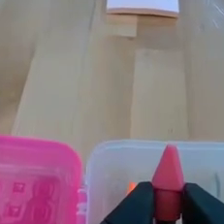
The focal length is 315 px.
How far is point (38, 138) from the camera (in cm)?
24.7
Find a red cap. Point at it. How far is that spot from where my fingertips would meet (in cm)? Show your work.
Where the fingertips would meet: pixel (168, 198), depth ≈ 11.0 cm
Red cap: pixel (166, 171), depth ≈ 10.4 cm
Forward = object depth - fingertip depth = 10.4 - 11.0 = -0.6 cm
Right of the fingertips ≈ -0.1 cm
Down from the fingertips ≈ -1.0 cm
Total distance = sqrt(forward^2 + right^2 + down^2) = sqrt((-0.6)^2 + (-0.1)^2 + (-1.0)^2) = 1.2 cm
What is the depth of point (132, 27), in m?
0.32
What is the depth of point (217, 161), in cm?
22.4
